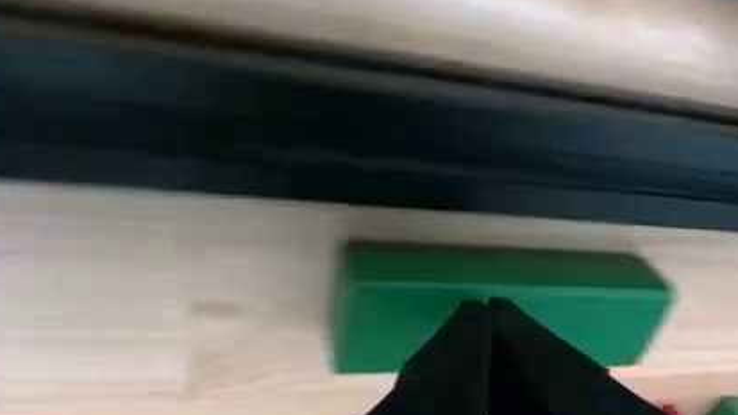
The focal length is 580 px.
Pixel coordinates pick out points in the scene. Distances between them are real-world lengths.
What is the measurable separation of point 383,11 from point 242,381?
0.280 feet

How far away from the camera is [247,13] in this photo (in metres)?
0.090

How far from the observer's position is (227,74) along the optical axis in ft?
0.253

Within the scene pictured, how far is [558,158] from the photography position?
0.300ft

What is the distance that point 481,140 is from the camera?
0.088 metres

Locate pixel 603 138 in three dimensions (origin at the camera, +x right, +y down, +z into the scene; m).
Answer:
(0.038, -0.011, 0.091)

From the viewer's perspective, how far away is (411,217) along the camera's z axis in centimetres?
11.5

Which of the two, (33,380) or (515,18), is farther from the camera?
(33,380)

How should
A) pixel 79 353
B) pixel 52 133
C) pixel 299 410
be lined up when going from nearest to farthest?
pixel 52 133
pixel 79 353
pixel 299 410

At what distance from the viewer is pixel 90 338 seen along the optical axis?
0.388ft

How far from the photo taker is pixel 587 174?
0.309ft

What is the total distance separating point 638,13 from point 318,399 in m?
0.109

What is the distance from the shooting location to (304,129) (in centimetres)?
8.3

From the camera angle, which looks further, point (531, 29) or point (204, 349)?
point (204, 349)

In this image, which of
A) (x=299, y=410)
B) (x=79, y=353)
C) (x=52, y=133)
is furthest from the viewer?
(x=299, y=410)

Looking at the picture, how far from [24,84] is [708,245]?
0.139 meters

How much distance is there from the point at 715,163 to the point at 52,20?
0.108m

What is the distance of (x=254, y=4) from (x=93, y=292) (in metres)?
0.061

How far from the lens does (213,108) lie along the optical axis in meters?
0.079

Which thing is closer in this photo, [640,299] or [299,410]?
[640,299]

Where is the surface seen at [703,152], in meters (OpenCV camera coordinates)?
(0.059, -0.010, 0.096)

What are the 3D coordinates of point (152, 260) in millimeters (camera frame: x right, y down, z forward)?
(-39, 10, 111)

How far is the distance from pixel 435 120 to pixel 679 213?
0.173 feet
